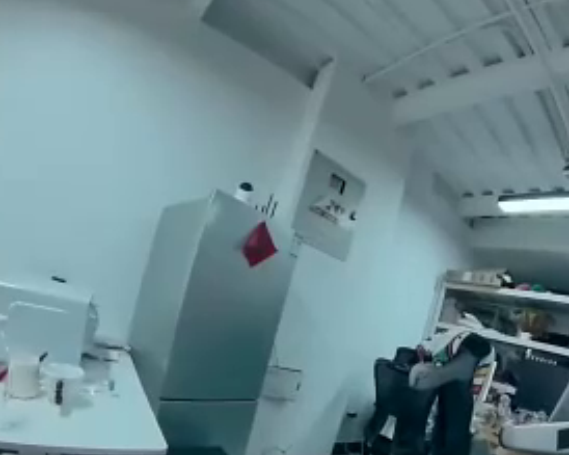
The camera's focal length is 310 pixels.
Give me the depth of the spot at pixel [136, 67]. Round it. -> 170 cm
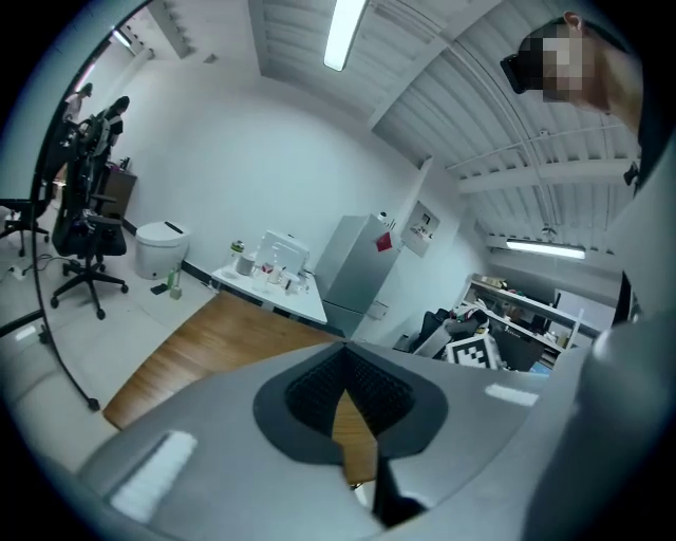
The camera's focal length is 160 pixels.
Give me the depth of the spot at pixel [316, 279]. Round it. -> 165 cm
